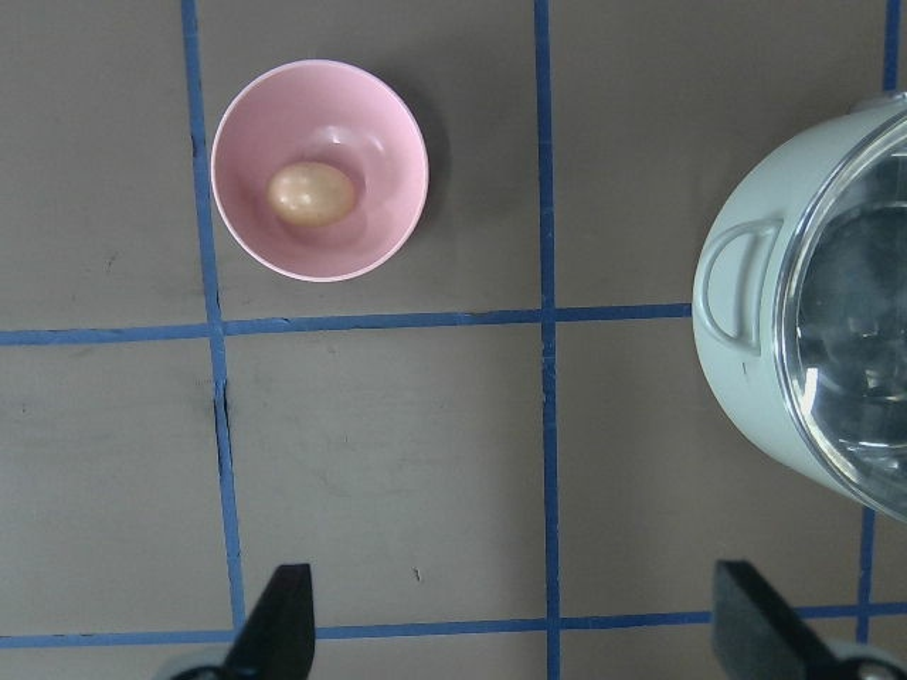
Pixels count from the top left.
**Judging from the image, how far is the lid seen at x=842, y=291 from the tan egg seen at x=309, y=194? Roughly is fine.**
35 cm

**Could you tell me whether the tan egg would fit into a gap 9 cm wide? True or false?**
True

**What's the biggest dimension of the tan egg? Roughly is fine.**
6 cm

